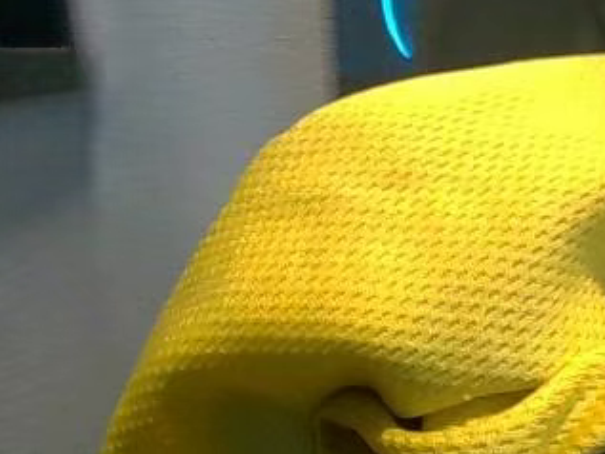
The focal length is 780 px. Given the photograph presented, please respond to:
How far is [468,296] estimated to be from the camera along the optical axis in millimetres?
76

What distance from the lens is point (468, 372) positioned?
0.07m

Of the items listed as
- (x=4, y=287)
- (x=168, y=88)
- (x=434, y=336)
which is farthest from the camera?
(x=168, y=88)

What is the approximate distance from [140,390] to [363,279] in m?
0.03

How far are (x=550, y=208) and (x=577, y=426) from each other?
2.3 cm

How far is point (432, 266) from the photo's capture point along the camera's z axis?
78mm

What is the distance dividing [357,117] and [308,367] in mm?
30

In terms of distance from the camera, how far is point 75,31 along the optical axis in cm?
53.0

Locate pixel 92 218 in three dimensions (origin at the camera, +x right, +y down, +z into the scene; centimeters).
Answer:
(-14.0, -0.5, 55.4)

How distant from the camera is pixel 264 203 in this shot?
92 mm

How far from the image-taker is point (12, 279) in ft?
1.44

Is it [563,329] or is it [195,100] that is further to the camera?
[195,100]

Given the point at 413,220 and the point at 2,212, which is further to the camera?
the point at 2,212

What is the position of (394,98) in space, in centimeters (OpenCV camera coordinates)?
(1.1, -1.5, 9.2)

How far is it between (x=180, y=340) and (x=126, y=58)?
0.53 meters

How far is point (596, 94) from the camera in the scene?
0.307ft

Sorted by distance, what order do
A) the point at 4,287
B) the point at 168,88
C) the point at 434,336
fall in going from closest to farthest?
the point at 434,336, the point at 4,287, the point at 168,88

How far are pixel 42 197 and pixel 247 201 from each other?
41.5 centimetres

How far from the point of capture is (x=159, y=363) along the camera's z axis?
0.09 metres

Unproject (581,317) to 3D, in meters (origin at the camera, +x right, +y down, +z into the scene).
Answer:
(0.030, 0.010, 0.079)

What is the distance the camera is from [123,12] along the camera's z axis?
1.881 feet
